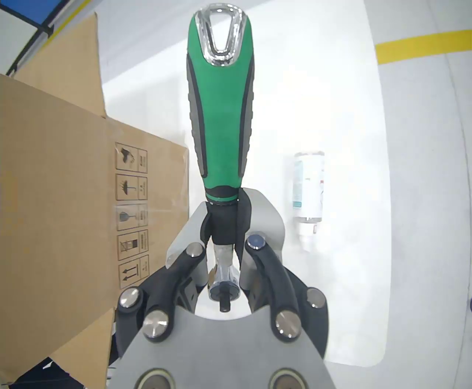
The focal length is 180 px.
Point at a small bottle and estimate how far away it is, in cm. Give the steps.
Pixel: (308, 168)
Opposite edges: (293, 200), (322, 201)
Apparent size = sqrt((322 - 293)**2 + (201 - 200)**2) = 29 px
Real size ~ 3.8 cm
Depth = focal length * real size / apparent size = 180 * 3.8 / 29 = 23.6 cm
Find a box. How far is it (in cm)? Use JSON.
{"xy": [94, 193], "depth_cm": 18.5}
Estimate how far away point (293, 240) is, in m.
0.277
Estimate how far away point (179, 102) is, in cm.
34.9
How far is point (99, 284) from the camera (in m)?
0.198
